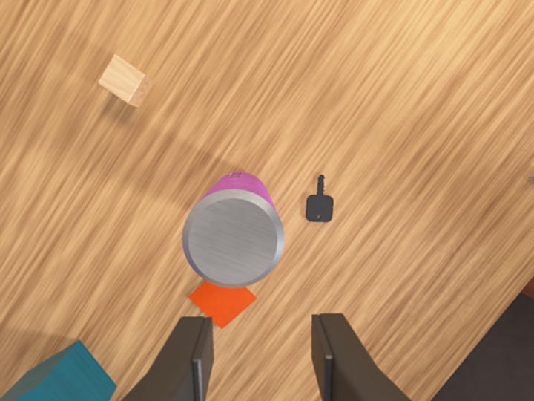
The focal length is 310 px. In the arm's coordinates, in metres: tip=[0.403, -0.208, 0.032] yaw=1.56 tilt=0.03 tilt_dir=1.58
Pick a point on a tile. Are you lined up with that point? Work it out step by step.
Tile: at (222, 301)
Spot straight below the gripper: (257, 273)
Gap right in the picture: about -0.031 m
Gap up in the picture: about -0.080 m
Picture right, in the arm's axes = (cos(yaw), sin(yaw)) = (cos(1.56), sin(1.56)) = (0.011, 1.000)
Picture up, in the arm's axes = (-sin(yaw), cos(yaw)) = (-1.000, 0.011)
Move = gap right * picture right + gap up * picture up = -0.031 * (0.011, 1.000) + (-0.080) * (-1.000, 0.011) = (0.080, -0.032) m
New position = tip + move = (0.403, -0.208) + (0.080, -0.032) = (0.483, -0.240) m
Distance to move = sqrt(0.080^2 + (-0.032)^2) = 0.086 m
Lined up (within 0.02 m)? 0.086 >= 0.02, so no
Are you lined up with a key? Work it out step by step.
Key: at (320, 204)
Spot straight below the gripper: (257, 273)
Gap right in the picture: about 0.062 m
Gap up in the picture: about 0.013 m
Picture right, in the arm's axes = (cos(yaw), sin(yaw)) = (cos(1.56), sin(1.56)) = (0.011, 1.000)
Picture up, in the arm's axes = (-sin(yaw), cos(yaw)) = (-1.000, 0.011)
Move = gap right * picture right + gap up * picture up = 0.062 * (0.011, 1.000) + 0.013 * (-1.000, 0.011) = (-0.012, 0.062) m
New position = tip + move = (0.403, -0.208) + (-0.012, 0.062) = (0.391, -0.146) m
Distance to move = sqrt((-0.012)^2 + 0.062^2) = 0.063 m
Lined up (within 0.02 m)? 0.063 >= 0.02, so no
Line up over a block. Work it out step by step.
Block: at (125, 82)
Spot straight below the gripper: (257, 273)
Gap right in the picture: about -0.098 m
Gap up in the picture: about 0.116 m
Picture right, in the arm's axes = (cos(yaw), sin(yaw)) = (cos(1.56), sin(1.56)) = (0.011, 1.000)
Picture up, in the arm's axes = (-sin(yaw), cos(yaw)) = (-1.000, 0.011)
Move = gap right * picture right + gap up * picture up = -0.098 * (0.011, 1.000) + 0.116 * (-1.000, 0.011) = (-0.117, -0.097) m
New position = tip + move = (0.403, -0.208) + (-0.117, -0.097) = (0.286, -0.305) m
Distance to move = sqrt((-0.117)^2 + (-0.097)^2) = 0.152 m
Already lined up (within 0.02 m)? 0.152 >= 0.02, so no
